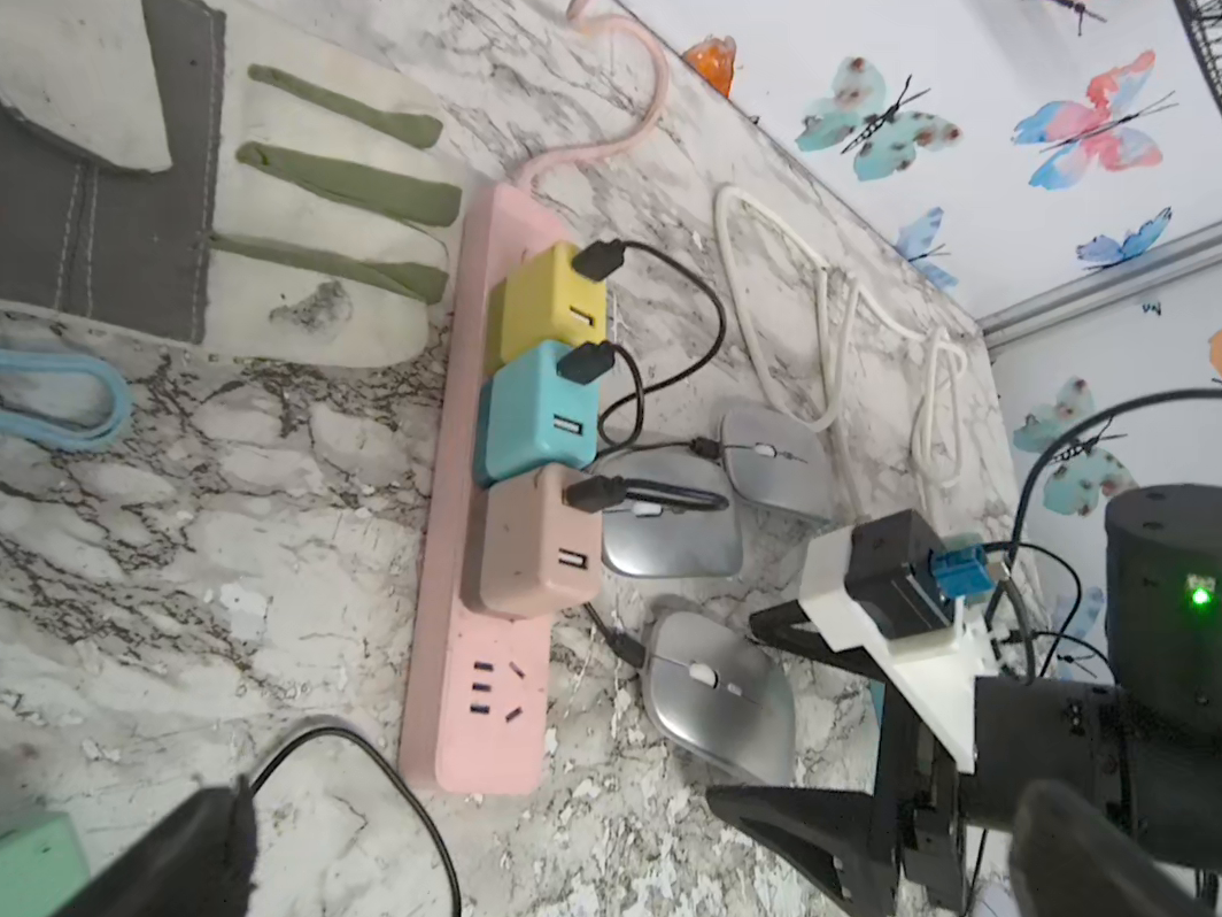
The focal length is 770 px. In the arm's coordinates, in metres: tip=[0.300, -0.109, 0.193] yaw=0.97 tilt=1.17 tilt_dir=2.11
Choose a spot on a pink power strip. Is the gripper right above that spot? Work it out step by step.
Pink power strip: at (479, 672)
Where the gripper would land: (133, 835)
Error right in the image ~ 0.085 m
Error up in the image ~ 0.046 m
Image right, in the arm's axes = (cos(yaw), sin(yaw)) = (cos(0.97), sin(0.97)) = (0.565, 0.825)
Image up, in the arm's axes = (-sin(yaw), cos(yaw)) = (-0.825, 0.565)
Move = error right * image right + error up * image up = 0.085 * (0.565, 0.825) + 0.046 * (-0.825, 0.565) = (0.010, 0.096) m
Goal = tip + move = (0.300, -0.109) + (0.010, 0.096) = (0.310, -0.013) m
Length of the move = sqrt(0.010**2 + 0.096**2) = 0.097 m
Lined up (within 0.02 m)? 0.097 >= 0.02, so no
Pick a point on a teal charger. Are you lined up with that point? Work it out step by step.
Teal charger: at (540, 414)
Where the gripper would land: (133, 835)
Error right in the image ~ 0.068 m
Error up in the image ~ 0.115 m
Image right, in the arm's axes = (cos(yaw), sin(yaw)) = (cos(0.97), sin(0.97)) = (0.565, 0.825)
Image up, in the arm's axes = (-sin(yaw), cos(yaw)) = (-0.825, 0.565)
Move = error right * image right + error up * image up = 0.068 * (0.565, 0.825) + 0.115 * (-0.825, 0.565) = (-0.056, 0.121) m
Goal = tip + move = (0.300, -0.109) + (-0.056, 0.121) = (0.244, 0.012) m
Length of the move = sqrt((-0.056)**2 + 0.121**2) = 0.133 m
Lined up (within 0.02 m)? 0.133 >= 0.02, so no
